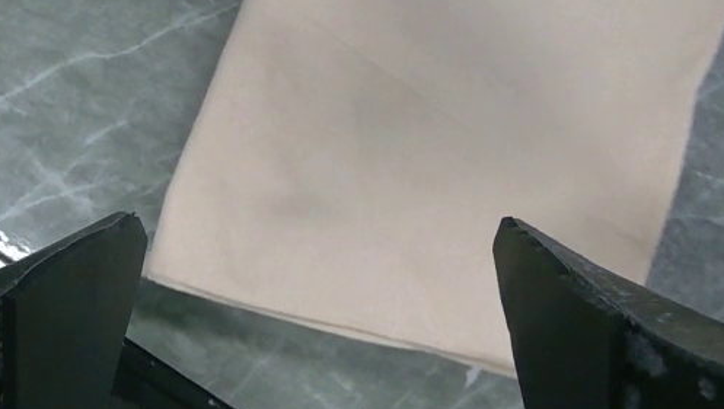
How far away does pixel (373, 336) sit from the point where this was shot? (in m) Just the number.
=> 0.344
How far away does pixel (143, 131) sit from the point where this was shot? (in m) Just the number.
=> 0.370
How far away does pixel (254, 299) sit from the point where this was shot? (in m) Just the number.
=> 0.318
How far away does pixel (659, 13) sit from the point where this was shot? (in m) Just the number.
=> 0.400
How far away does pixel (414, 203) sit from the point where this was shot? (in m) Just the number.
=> 0.355
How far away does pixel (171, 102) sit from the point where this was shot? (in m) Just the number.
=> 0.372
